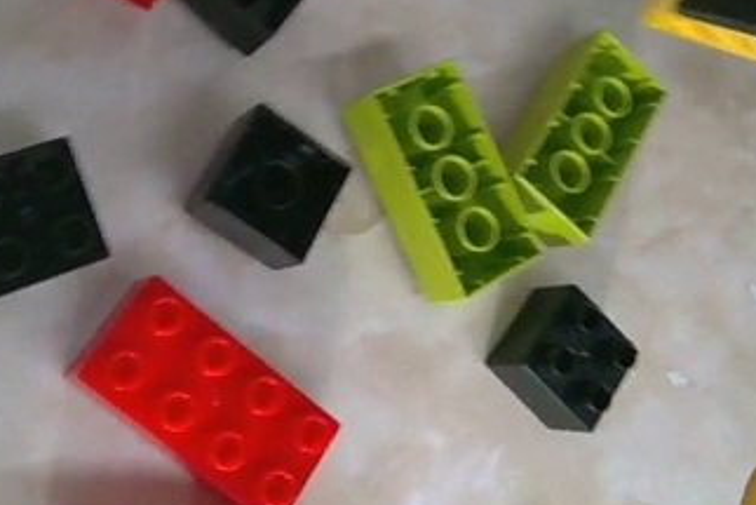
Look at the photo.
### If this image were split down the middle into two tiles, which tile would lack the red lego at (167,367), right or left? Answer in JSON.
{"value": "right"}

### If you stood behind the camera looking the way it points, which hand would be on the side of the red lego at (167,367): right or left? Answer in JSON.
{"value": "left"}

